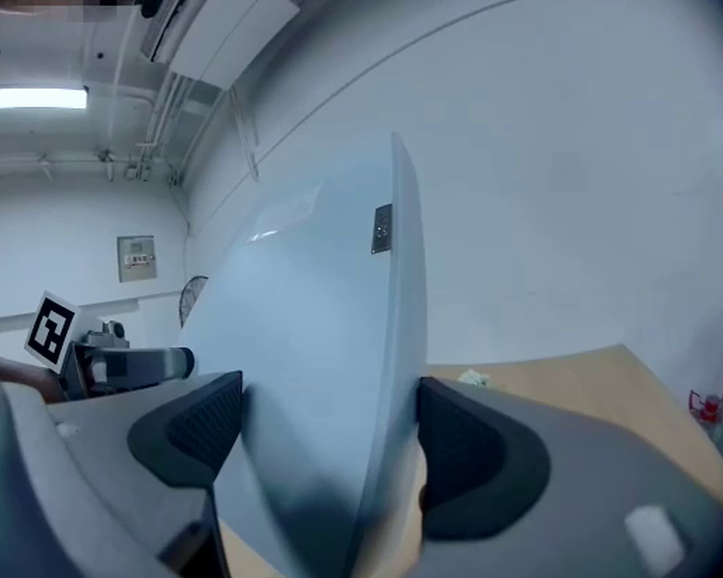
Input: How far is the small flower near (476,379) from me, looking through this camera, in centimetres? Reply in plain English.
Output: In this image, the depth of the small flower near (476,379) is roughly 58.5 centimetres.
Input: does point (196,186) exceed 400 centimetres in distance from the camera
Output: No
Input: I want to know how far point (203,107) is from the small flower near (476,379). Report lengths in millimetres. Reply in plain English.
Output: In the real scene, point (203,107) and the small flower near (476,379) are separated by 3006 millimetres, point to point.
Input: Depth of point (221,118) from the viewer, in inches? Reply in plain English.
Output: From where the picture was taken, point (221,118) is about 61.4 inches away.
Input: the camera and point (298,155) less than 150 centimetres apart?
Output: Yes
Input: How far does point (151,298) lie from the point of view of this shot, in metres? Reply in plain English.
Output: Point (151,298) appears at a camera distance of 1.959 metres.
